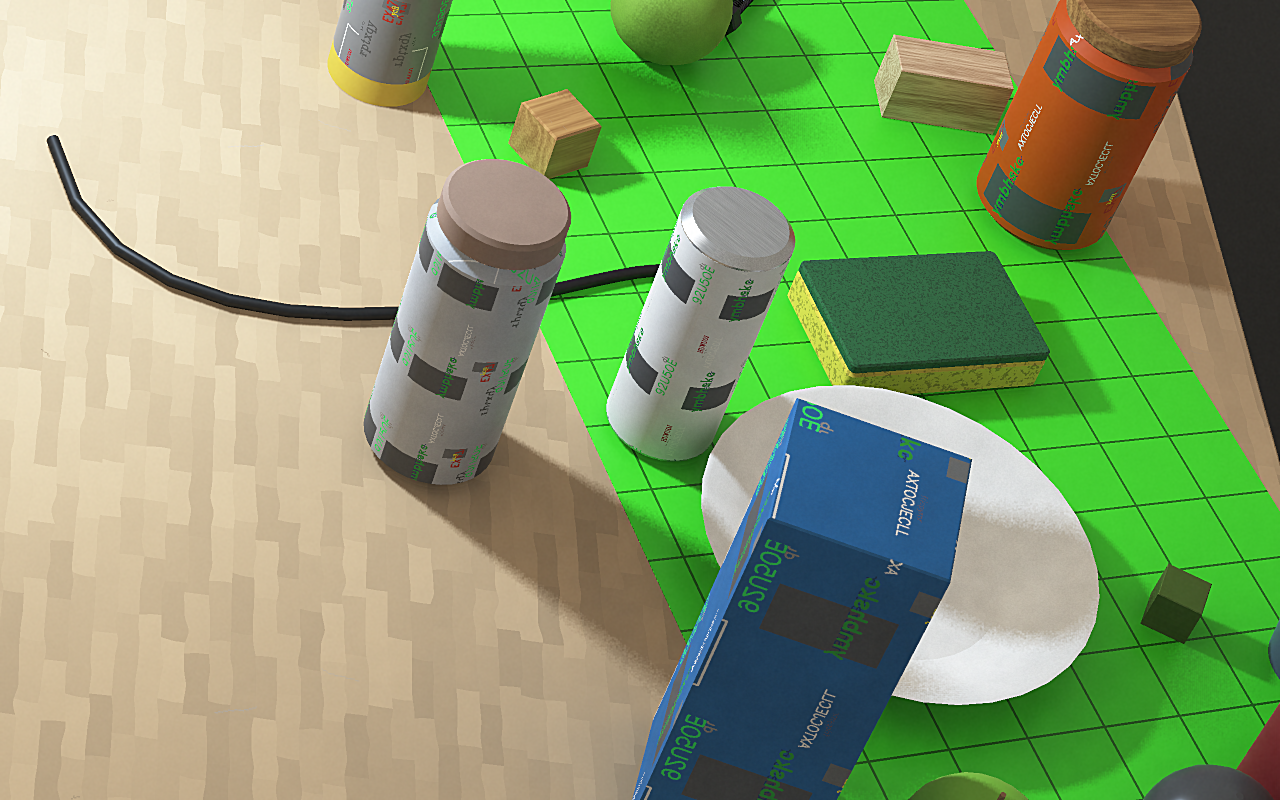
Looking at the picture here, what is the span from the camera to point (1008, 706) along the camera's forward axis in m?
1.490

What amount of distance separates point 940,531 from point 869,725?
93 millimetres

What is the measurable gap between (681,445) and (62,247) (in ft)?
0.986

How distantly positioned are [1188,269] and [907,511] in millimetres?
535

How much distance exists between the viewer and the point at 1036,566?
1.540 meters

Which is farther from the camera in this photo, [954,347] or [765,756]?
[954,347]

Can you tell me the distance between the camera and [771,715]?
1307 millimetres

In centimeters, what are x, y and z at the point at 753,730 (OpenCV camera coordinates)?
(4.5, 13.2, 131.5)

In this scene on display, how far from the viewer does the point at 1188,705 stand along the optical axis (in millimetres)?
1522

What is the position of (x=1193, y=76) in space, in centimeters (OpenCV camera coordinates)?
(54.7, -32.0, 326.3)

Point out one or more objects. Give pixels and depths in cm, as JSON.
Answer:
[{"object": "can", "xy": [699, 322], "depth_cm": 147.0}, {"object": "sponge", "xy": [918, 322], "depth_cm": 161.7}]

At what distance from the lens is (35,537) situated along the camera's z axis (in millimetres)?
1402

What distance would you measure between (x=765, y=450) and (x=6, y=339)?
1.152 feet

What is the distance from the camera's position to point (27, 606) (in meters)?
1.376

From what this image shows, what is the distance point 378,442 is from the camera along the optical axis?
58.17 inches

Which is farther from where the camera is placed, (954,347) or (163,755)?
(954,347)

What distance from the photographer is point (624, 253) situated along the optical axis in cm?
163.1

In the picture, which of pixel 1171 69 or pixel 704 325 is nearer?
pixel 704 325
